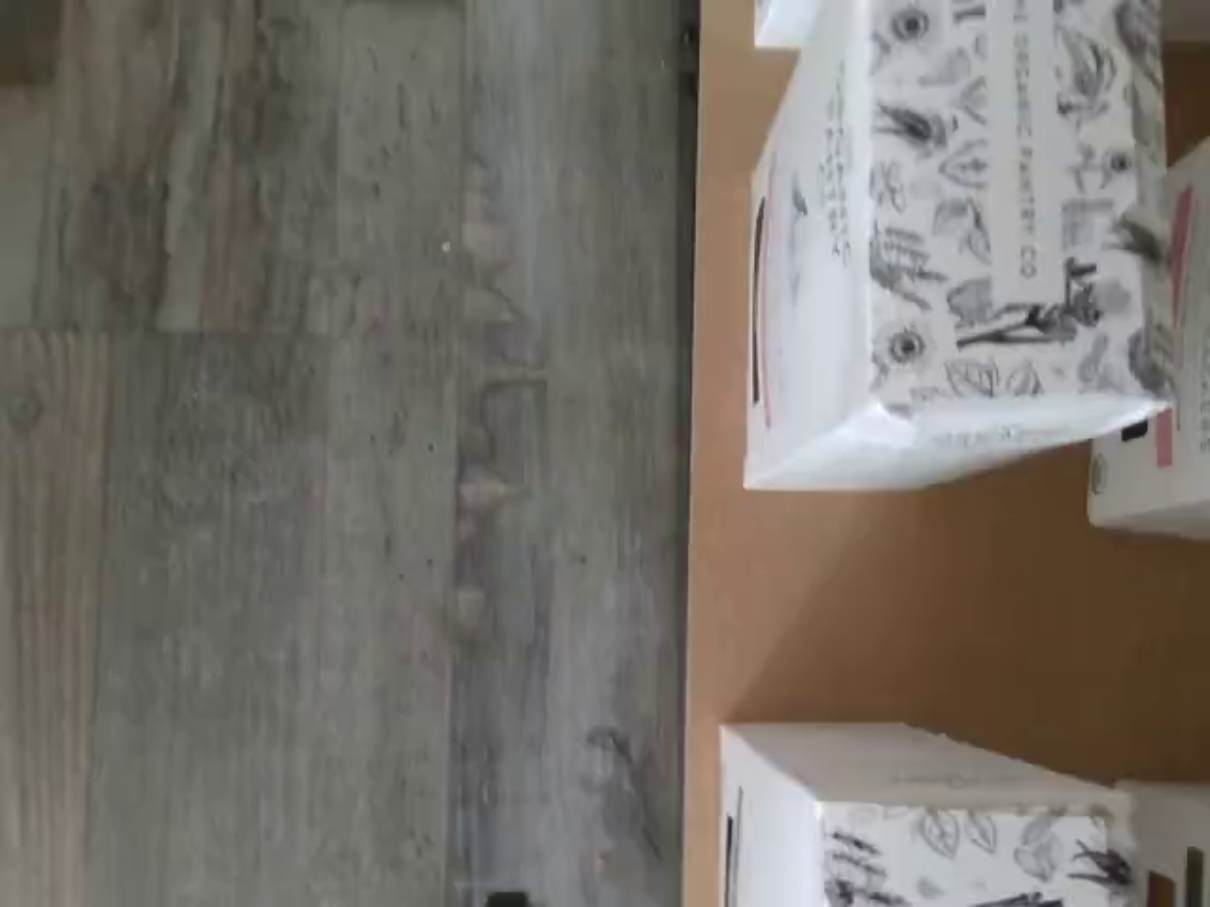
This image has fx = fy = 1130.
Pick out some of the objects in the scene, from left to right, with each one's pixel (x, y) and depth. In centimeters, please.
white patterned box: [813, 815]; 22.8 cm
white patterned box: [953, 267]; 23.8 cm

